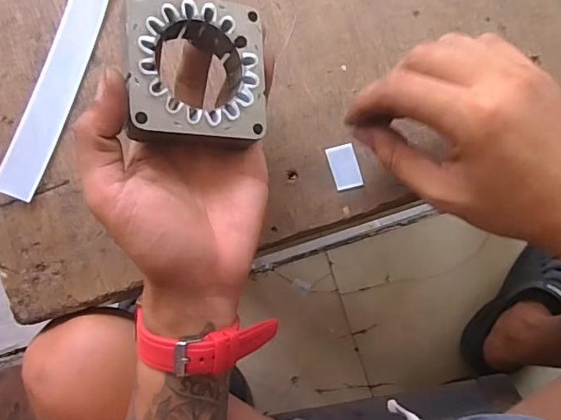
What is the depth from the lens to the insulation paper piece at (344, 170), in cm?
33.0
